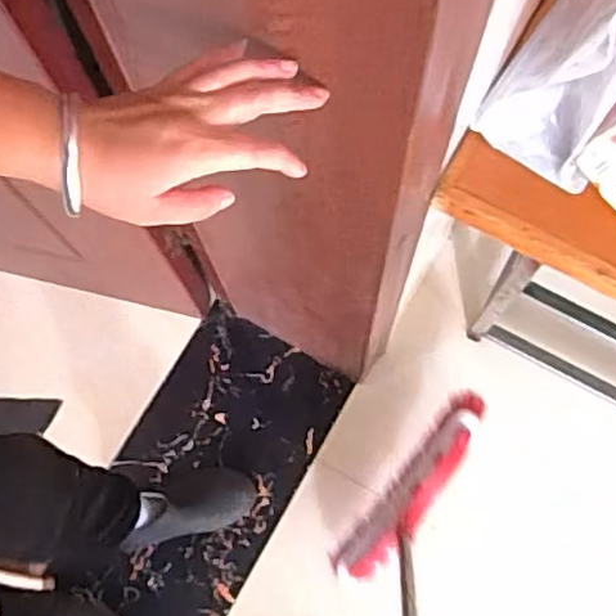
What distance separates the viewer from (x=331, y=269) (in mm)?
757

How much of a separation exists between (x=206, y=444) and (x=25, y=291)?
1.329ft

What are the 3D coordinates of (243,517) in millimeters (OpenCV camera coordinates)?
(-102, 327, 1202)

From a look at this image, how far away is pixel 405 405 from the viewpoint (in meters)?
1.215

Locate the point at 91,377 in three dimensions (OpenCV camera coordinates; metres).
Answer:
(-0.358, 0.114, 1.253)

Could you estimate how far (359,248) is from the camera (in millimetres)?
662

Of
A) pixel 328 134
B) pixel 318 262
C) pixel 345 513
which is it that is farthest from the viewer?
pixel 345 513

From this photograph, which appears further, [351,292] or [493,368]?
[493,368]

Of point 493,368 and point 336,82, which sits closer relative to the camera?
point 336,82

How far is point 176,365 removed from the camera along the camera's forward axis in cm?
127.0

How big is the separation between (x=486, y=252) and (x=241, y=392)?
1.534 feet

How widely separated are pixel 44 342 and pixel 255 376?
0.356 meters

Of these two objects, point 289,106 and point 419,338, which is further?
point 419,338

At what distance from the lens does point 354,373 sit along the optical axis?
124.0 centimetres

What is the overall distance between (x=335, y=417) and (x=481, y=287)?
321mm

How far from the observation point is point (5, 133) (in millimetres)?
381

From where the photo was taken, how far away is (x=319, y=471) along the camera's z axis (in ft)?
3.981

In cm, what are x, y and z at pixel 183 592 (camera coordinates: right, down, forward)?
(-19.3, 43.6, 118.5)

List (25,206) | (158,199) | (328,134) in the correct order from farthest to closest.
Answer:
(25,206) > (328,134) > (158,199)

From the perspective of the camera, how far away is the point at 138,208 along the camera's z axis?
414 millimetres

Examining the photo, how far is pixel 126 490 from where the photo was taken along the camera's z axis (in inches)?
41.83

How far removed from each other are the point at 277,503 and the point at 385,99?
904 mm

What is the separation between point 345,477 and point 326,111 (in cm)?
82.8
